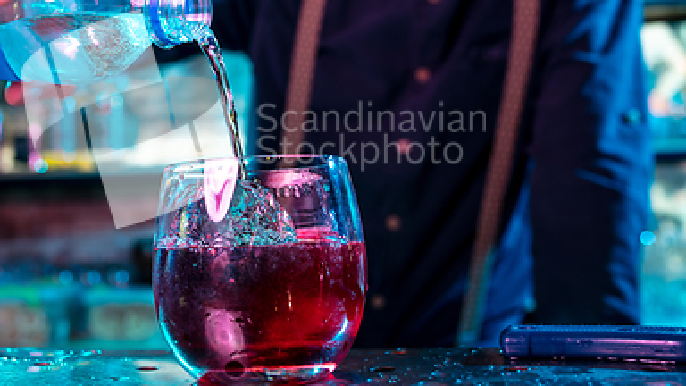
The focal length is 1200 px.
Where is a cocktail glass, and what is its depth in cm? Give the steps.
Pixel: (259, 268)
Endpoints: (258, 385), (259, 158)
Span in pixels = √((259 - 258)² + (385 - 158)²) = 227 px
Real span ≈ 10.4 cm
Depth = focal length × real span / span in pixels = 1200 × 10.4 / 227 = 55.0 cm
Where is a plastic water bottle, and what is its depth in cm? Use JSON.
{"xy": [38, 27], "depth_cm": 67.4}
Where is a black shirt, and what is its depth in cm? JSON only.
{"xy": [451, 95], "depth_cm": 99.0}
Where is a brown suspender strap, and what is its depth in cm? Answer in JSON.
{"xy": [508, 113], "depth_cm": 97.2}
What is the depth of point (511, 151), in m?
0.969
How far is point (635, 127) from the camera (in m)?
0.950
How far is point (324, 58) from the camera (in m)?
1.018
